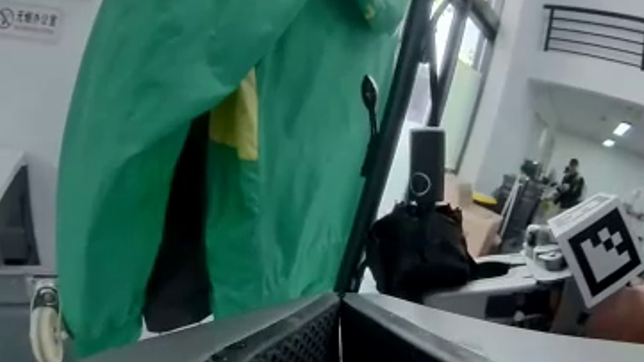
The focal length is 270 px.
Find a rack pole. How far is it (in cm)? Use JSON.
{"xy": [393, 127], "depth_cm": 28.2}
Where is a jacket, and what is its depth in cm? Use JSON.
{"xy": [222, 120], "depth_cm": 25.1}
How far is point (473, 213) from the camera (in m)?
2.436
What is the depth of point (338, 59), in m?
0.362
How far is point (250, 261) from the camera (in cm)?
29.4
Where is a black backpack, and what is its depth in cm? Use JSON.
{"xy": [420, 241], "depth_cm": 23.1}
